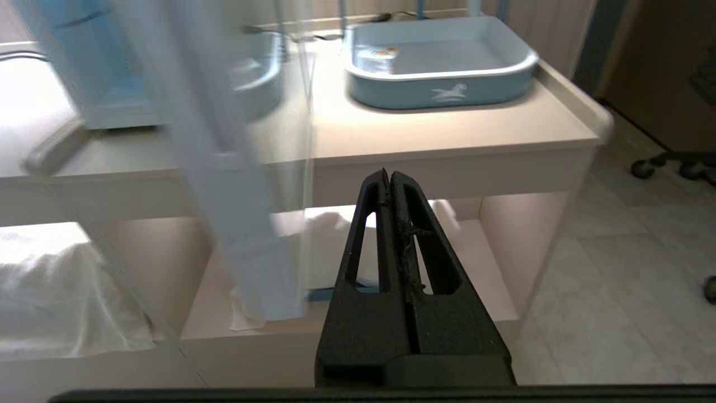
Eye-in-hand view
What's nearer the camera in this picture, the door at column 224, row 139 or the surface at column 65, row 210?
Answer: the door at column 224, row 139
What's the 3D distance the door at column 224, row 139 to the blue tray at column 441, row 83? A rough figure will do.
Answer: 48 cm
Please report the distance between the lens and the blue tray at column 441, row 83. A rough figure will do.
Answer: 60 cm
